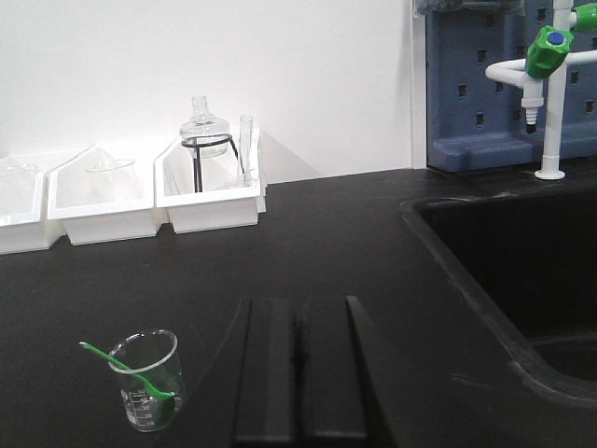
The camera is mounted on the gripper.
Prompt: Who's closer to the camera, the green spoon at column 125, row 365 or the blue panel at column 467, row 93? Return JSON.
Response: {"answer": "green spoon"}

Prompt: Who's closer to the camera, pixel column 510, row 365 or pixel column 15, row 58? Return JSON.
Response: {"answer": "pixel column 510, row 365"}

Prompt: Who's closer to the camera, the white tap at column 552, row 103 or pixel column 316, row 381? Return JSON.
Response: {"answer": "pixel column 316, row 381"}

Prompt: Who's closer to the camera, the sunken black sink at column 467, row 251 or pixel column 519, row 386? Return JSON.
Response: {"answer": "pixel column 519, row 386"}

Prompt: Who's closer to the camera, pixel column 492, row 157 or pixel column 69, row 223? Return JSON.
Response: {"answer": "pixel column 69, row 223"}

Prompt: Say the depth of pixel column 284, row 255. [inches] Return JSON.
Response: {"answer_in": 23.7}

